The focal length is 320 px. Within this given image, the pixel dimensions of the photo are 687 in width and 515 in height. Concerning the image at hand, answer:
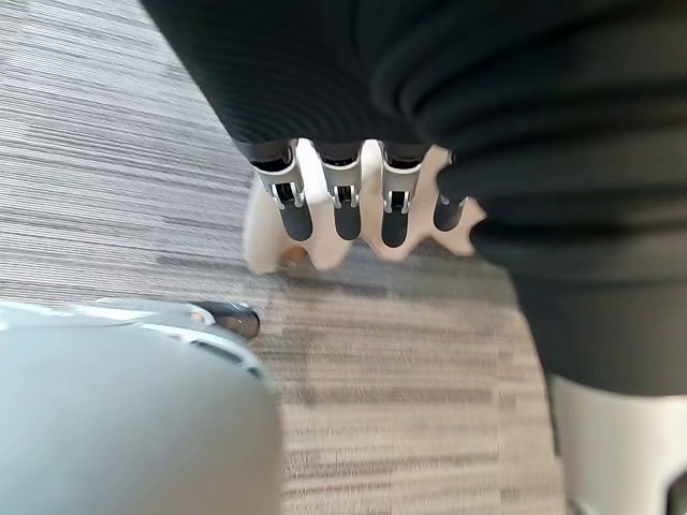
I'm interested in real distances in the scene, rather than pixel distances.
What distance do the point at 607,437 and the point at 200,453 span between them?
150mm

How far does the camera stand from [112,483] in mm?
119

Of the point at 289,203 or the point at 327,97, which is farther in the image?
the point at 289,203

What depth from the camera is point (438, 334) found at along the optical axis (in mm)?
641

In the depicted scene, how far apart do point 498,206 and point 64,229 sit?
0.651 metres

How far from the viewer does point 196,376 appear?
16.1cm

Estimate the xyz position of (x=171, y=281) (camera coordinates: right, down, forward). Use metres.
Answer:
(-0.299, 0.024, 0.537)

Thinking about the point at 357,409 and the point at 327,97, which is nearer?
the point at 327,97

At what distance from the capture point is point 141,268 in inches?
20.73

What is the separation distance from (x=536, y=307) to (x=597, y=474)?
0.035 m

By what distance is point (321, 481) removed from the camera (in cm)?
55.5

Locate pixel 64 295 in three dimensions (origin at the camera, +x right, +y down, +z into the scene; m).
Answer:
(-0.437, 0.043, 0.493)

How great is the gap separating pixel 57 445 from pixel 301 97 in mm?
147

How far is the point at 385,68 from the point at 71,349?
177 mm

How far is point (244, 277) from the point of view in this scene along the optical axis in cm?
56.6

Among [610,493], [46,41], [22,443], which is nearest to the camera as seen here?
[610,493]

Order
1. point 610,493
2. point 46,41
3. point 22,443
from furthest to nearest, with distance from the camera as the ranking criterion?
point 46,41 → point 22,443 → point 610,493

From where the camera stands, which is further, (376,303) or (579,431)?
(376,303)

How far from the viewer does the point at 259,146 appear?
0.371 ft

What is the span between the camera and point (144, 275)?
0.527 metres

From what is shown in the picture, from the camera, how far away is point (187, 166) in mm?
548

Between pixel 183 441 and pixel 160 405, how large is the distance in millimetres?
19

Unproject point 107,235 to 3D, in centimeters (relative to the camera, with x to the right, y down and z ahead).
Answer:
(-38.9, -5.0, 51.8)
